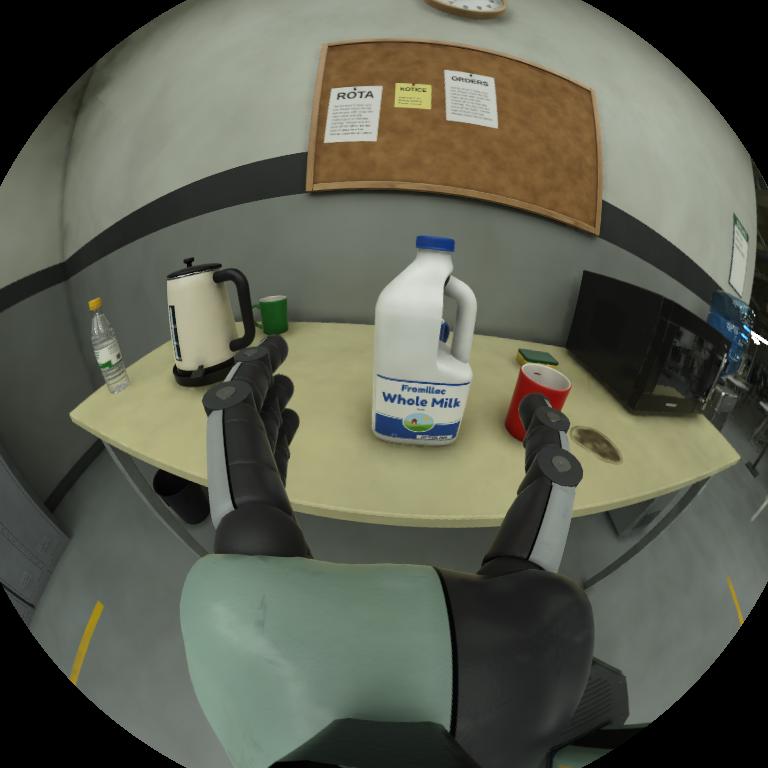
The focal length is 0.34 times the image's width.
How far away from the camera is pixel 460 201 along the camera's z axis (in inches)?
22.48

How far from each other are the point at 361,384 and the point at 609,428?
0.48 m

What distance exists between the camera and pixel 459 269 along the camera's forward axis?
2.203ft

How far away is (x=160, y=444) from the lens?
0.28 meters

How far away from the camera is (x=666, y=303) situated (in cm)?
27.5

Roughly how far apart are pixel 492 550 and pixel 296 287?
0.82 metres

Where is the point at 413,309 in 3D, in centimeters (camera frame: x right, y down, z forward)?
(2.8, -7.1, 24.0)

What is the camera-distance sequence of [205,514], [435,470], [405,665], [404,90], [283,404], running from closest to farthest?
[405,665], [283,404], [435,470], [404,90], [205,514]

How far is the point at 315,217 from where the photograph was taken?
623mm

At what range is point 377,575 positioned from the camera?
0.03m

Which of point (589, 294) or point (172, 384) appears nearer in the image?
point (172, 384)

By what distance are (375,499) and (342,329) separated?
544 millimetres

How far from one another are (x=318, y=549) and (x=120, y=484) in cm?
142.4

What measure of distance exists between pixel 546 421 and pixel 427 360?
169mm

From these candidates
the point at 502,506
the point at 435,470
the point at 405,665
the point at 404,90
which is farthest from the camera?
the point at 404,90

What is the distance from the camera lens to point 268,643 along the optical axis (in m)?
0.02

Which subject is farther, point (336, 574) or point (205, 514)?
point (205, 514)

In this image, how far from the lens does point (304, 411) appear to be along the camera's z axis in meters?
0.38

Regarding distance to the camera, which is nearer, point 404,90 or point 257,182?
point 404,90

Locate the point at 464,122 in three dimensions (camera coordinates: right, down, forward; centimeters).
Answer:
(22.1, -71.6, 42.9)

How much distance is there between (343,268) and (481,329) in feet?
1.49

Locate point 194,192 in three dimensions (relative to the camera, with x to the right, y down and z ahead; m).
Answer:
(-0.661, -0.668, 0.558)

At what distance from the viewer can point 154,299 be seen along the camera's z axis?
766mm
